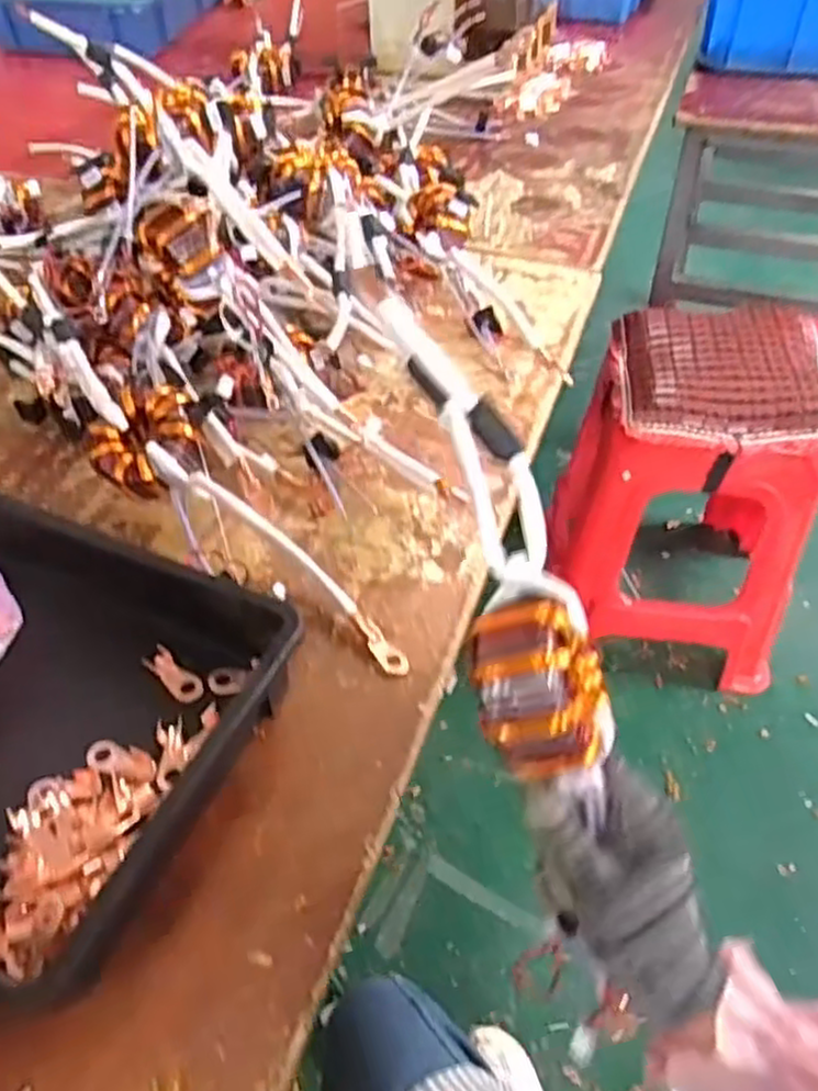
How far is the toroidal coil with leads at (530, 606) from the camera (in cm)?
37.3
